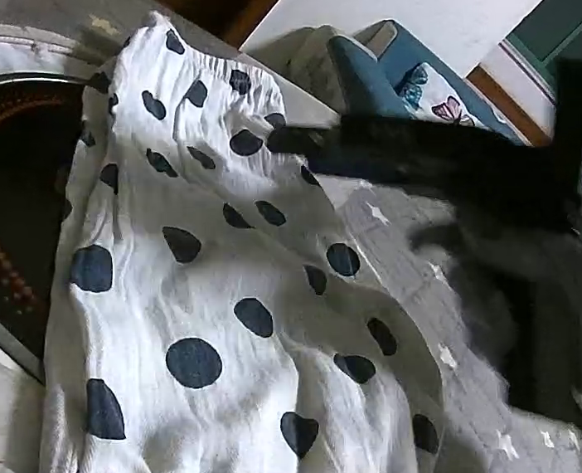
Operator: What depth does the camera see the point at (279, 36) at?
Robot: 220 centimeters
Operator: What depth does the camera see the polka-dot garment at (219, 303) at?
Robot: 25 centimeters
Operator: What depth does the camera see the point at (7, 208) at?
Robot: 22 centimeters
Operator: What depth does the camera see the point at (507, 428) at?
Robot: 38 centimeters
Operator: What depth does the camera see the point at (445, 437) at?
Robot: 32 centimeters
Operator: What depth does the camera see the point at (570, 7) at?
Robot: 287 centimeters
